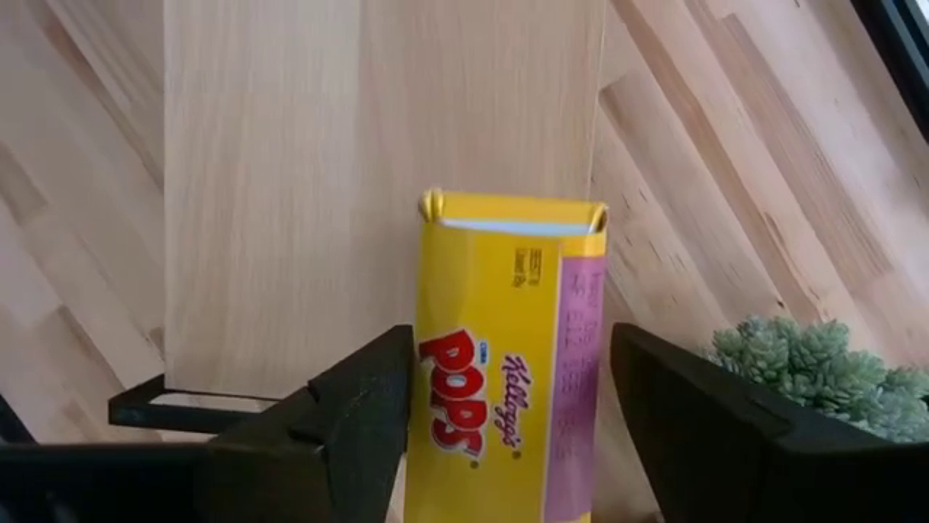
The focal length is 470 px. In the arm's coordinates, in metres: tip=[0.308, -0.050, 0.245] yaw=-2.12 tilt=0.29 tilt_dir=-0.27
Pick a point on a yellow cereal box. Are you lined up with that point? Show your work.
Yellow cereal box: pixel (511, 260)
Where the gripper would land: (519, 342)
Offset right in the image ≈ -0.002 m
Offset up in the image ≈ 0.020 m
Image right, in the arm's axes = (cos(yaw), sin(yaw)) = (cos(-2.12), sin(-2.12)) = (-0.522, -0.853)
Image up, in the arm's axes = (-sin(yaw), cos(yaw)) = (0.853, -0.522)
Move = offset right × image right + offset up × image up = -0.002 × (-0.522, -0.853) + 0.020 × (0.853, -0.522) = (0.018, -0.009) m
Goal = tip + move = (0.308, -0.050) + (0.018, -0.009) = (0.326, -0.059) m
Length of the move = √(0.018² + (-0.009)²) = 0.02012 m
Lined up (within 0.02 m)? 0.02012 ≥ 0.02, so no
